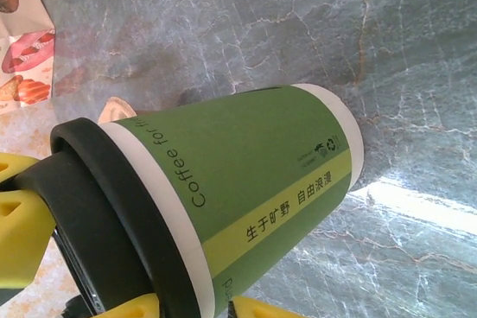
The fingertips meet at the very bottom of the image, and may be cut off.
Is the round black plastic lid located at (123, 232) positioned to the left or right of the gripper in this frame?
Left.
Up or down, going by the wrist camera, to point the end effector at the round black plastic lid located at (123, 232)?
Up.
